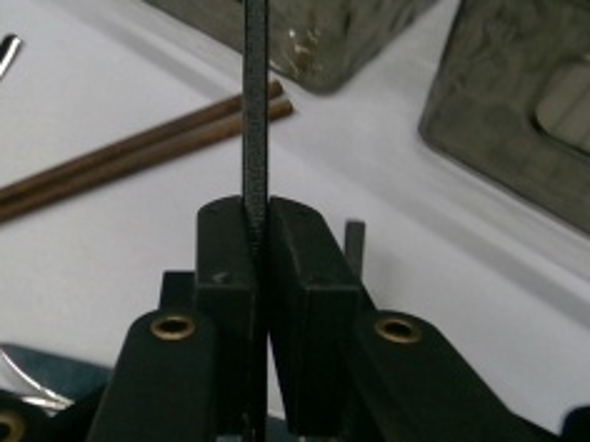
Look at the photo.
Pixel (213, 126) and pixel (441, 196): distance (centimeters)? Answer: My estimate is 9.1 centimetres.
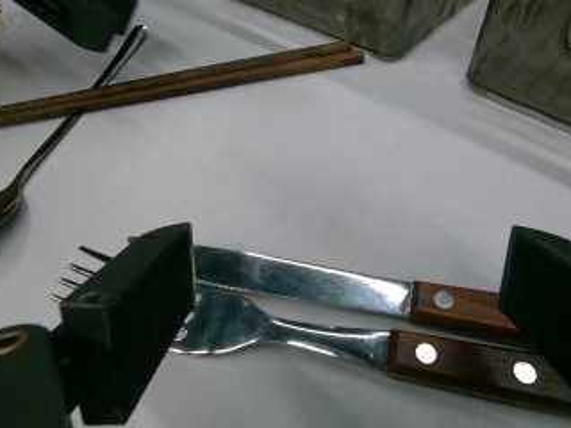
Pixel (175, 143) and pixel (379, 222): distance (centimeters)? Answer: My estimate is 10.4 centimetres.
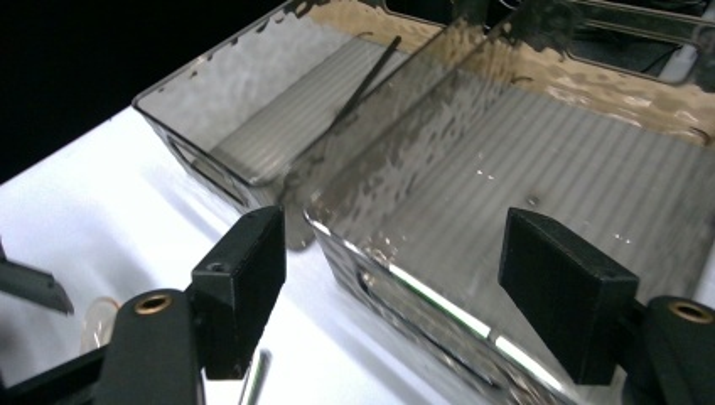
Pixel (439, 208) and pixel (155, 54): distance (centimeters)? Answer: My estimate is 55.2 centimetres.
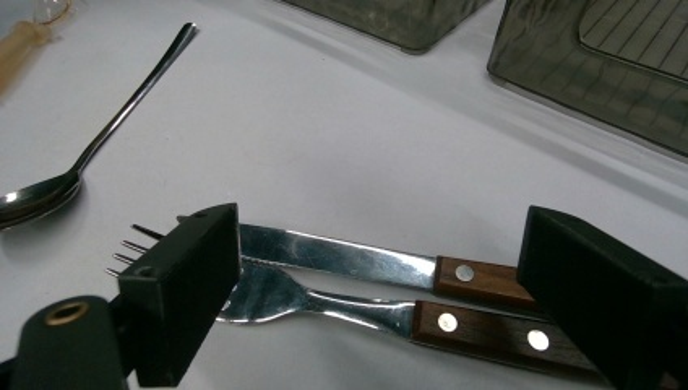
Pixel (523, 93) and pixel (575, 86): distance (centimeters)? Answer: My estimate is 2.4 centimetres.
